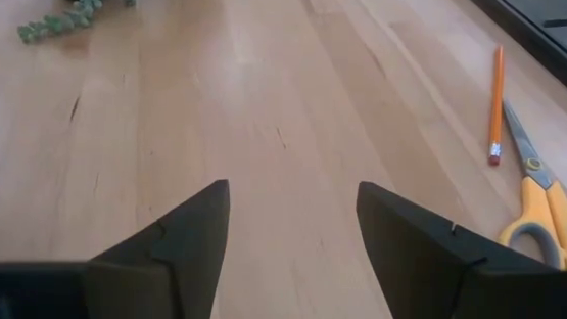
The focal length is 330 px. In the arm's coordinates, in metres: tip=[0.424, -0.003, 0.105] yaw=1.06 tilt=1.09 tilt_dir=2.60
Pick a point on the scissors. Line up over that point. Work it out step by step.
Scissors: at (551, 222)
Where the gripper would land: (273, 305)
Gap right in the picture ≈ 0.196 m
Gap up in the picture ≈ 0.055 m
Picture right, in the arm's axes = (cos(yaw), sin(yaw)) = (cos(1.06), sin(1.06)) = (0.489, 0.872)
Picture up, in the arm's axes = (-sin(yaw), cos(yaw)) = (-0.872, 0.489)
Move = gap right × picture right + gap up × picture up = 0.196 × (0.489, 0.872) + 0.055 × (-0.872, 0.489) = (0.048, 0.198) m
Goal = tip + move = (0.424, -0.003) + (0.048, 0.198) = (0.472, 0.195) m
Distance to move = √(0.048² + 0.198²) = 0.204 m
Already lined up (within 0.02 m)? 0.204 ≥ 0.02, so no
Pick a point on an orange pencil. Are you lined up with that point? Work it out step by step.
Orange pencil: at (497, 96)
Where the gripper would land: (273, 305)
Gap right in the picture ≈ 0.220 m
Gap up in the picture ≈ 0.191 m
Picture right, in the arm's axes = (cos(yaw), sin(yaw)) = (cos(1.06), sin(1.06)) = (0.489, 0.872)
Picture up, in the arm's axes = (-sin(yaw), cos(yaw)) = (-0.872, 0.489)
Move = gap right × picture right + gap up × picture up = 0.220 × (0.489, 0.872) + 0.191 × (-0.872, 0.489) = (-0.059, 0.285) m
Goal = tip + move = (0.424, -0.003) + (-0.059, 0.285) = (0.365, 0.282) m
Distance to move = √((-0.059)² + 0.285²) = 0.291 m
Lined up (within 0.02 m)? 0.291 ≥ 0.02, so no
